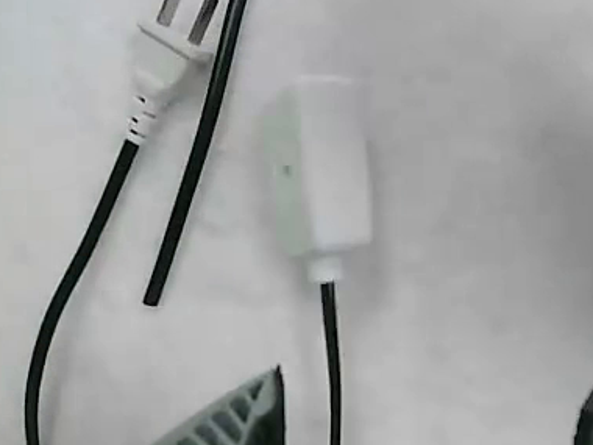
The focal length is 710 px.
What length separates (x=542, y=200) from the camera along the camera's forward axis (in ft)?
0.651

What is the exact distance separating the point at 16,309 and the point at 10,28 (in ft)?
0.294

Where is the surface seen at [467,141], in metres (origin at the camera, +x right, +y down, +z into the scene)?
(0.048, -0.023, 0.201)

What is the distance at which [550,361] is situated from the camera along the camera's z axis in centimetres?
20.2

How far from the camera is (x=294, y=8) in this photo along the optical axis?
0.679 ft

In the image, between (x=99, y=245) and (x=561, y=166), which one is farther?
(x=99, y=245)

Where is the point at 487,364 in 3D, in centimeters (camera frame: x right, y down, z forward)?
(5.6, 4.2, 20.6)

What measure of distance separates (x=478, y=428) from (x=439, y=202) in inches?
2.69

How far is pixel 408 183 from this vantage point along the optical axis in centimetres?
20.5

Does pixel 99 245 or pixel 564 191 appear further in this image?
pixel 99 245

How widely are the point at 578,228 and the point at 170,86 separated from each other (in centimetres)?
12.6

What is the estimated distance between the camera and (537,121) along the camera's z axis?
0.645 ft

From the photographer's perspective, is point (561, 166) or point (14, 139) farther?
point (14, 139)

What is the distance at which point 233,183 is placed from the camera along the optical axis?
0.216 m

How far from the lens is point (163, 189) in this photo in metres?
0.221

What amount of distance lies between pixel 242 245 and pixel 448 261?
62 millimetres

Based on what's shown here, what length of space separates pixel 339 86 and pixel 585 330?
3.86 inches

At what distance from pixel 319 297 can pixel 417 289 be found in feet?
0.097

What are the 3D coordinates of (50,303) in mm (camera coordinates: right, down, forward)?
(-79, 26, 230)

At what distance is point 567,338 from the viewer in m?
0.201

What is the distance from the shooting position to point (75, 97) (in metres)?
0.224
